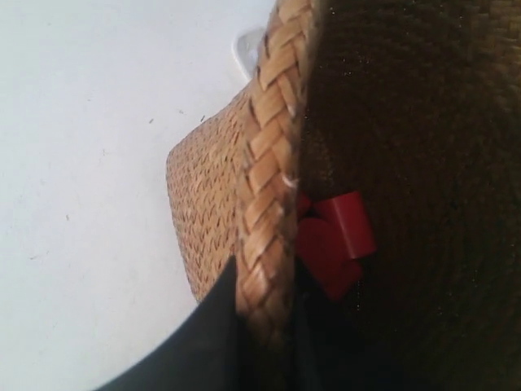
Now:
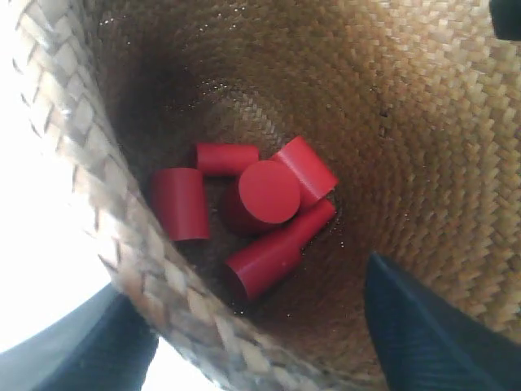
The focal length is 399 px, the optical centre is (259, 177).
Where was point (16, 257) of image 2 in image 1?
[197, 113]
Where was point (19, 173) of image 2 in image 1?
[202, 63]
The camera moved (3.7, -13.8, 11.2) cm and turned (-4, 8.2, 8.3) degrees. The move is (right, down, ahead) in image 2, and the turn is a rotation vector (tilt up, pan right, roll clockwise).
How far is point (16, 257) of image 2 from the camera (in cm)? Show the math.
Match in image 1: (197, 113)
Lens distortion: small
Without the rotation = (197, 113) rotated by (4, -8.2, -8.3) degrees = (124, 96)
Shift in y = 96 − 257 = -161 px
Pixels from centre = 96 − 177 = -81 px
Depth = (focal length × move down − pixels from centre × move ahead) ÷ shift = (399 × (-13.8) − (-81) × 11.2) ÷ (-161) = (-5506.2 − (-907.2)) ÷ (-161) = -4599 ÷ (-161) = 28.6 cm
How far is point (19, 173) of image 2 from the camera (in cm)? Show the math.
Match in image 1: (202, 63)
Lens distortion: small
Without the rotation = (202, 63) rotated by (4, -8.2, -8.3) degrees = (121, 42)
Shift in y = 42 − 173 = -131 px
Pixels from centre = 42 − 177 = -135 px
Depth = (focal length × move down − pixels from centre × move ahead) ÷ shift = (399 × (-13.8) − (-135) × 11.2) ÷ (-131) = (-5506.2 − (-1512)) ÷ (-131) = -3994.2 ÷ (-131) = 30.5 cm
